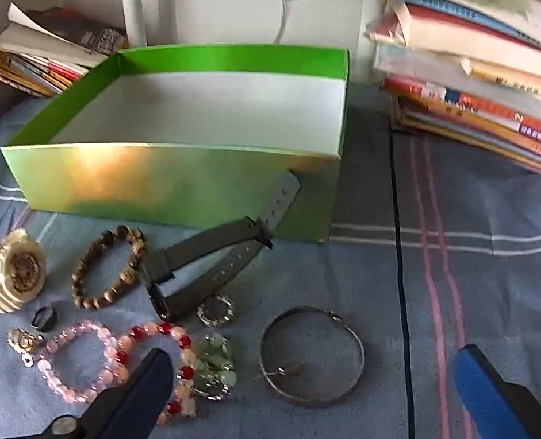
Camera distance of the spot at (467, 154) (cm)? Round it.
29 cm
Say which is nearer to the lens: the spot at (297, 326) or the spot at (192, 222).
The spot at (297, 326)
Tell me how far it is between the spot at (291, 160) and the spot at (96, 173). In cm, please. Round it.
14 cm
For the spot at (291, 160) and the spot at (386, 181), which is farther from the camera?
The spot at (386, 181)
If I'm looking through this camera, how far away is the spot at (391, 67) (cm)? Round it.
28 cm
